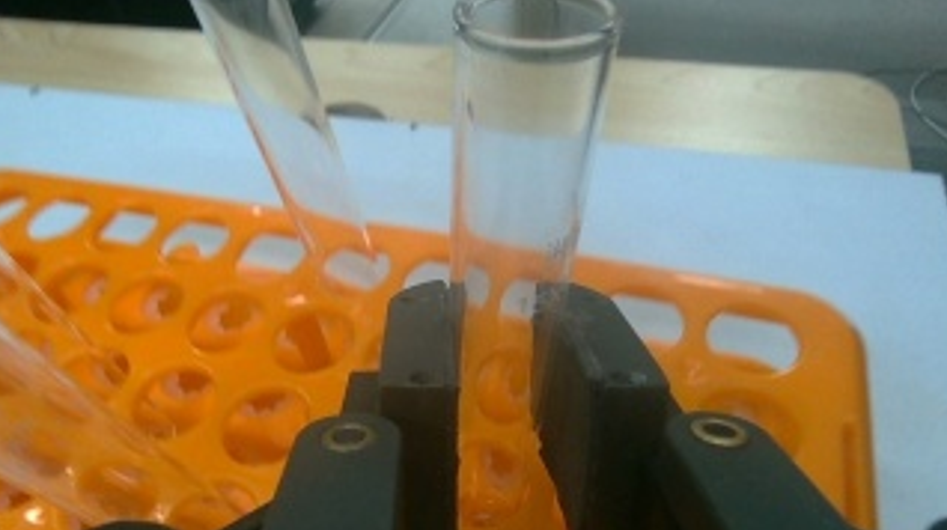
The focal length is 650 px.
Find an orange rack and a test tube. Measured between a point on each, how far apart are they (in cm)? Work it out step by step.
Orange rack: pixel (192, 290), depth ≈ 15.7 cm
Test tube: pixel (311, 156), depth ≈ 12.8 cm
Gap across the image ≈ 4.2 cm
Depth gap = 15.7 - 12.8 = 2.9 cm
Total distance = √(gap across the image² + depth gap²) = √(4.2² + 2.9²) = 5.1 cm
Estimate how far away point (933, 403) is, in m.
0.173
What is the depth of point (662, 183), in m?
0.238
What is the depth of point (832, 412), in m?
0.121
